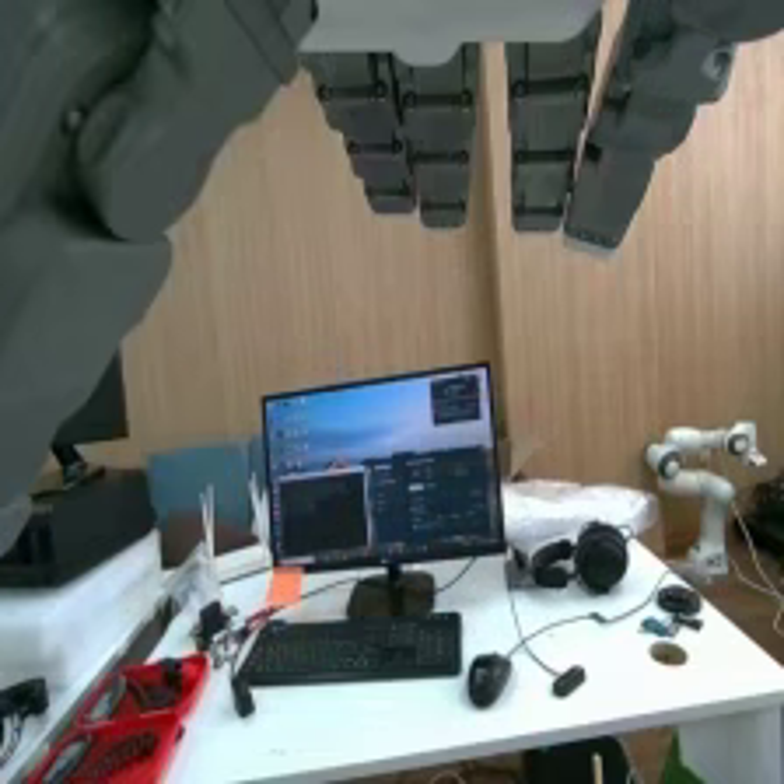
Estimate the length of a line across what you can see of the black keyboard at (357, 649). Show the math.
Physical size ≈ 45.4 cm
Edge pixels: (245, 655), (461, 644)
Apparent size = sqrt((461 - 245)^2 + (655 - 644)^2) = 216 px
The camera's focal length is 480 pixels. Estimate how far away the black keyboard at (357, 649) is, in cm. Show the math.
Distance = focal length * physical size / apparent size = 480 * 45.4 / 216 = 100.9 cm
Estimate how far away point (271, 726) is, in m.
0.835
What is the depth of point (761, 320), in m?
2.771
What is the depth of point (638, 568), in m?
1.127
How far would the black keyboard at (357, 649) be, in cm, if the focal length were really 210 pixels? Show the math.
Distance = focal length * physical size / apparent size = 210 * 45.4 / 216 = 44.1 cm
